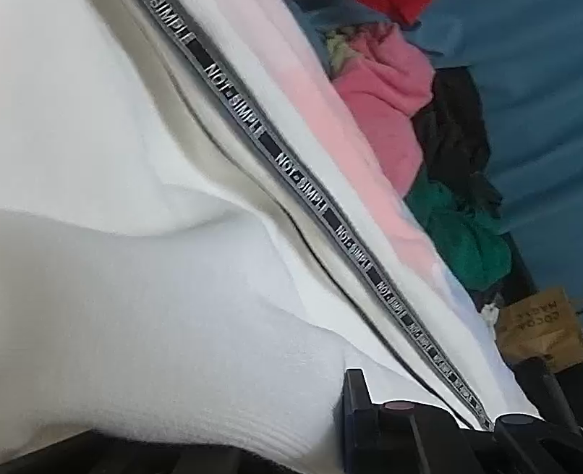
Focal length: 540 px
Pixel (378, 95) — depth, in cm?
120.0
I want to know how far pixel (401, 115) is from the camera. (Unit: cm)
124.6
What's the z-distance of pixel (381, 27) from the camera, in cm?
122.2
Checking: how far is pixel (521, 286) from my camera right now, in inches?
70.2
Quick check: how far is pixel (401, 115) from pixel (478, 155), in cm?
25.8
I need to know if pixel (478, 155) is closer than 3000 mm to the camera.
yes
